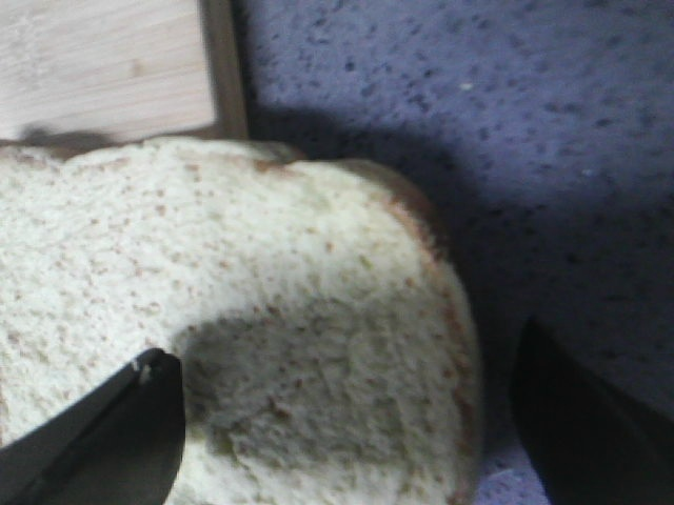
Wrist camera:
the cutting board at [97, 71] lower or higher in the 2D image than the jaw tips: higher
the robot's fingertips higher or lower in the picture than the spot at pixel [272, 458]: higher
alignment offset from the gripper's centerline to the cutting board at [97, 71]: 0.070 m left; 0.064 m up
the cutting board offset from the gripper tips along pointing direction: 0.056 m
